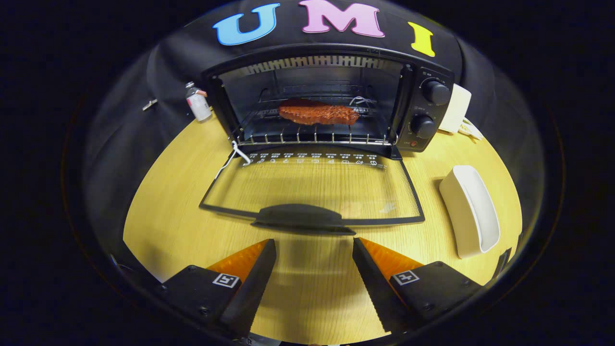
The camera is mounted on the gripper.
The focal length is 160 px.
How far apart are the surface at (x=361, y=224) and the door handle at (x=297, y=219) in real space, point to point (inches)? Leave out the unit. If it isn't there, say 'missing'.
2.9
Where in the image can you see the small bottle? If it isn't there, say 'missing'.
(x=196, y=102)
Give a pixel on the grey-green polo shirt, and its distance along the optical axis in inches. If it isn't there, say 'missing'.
missing
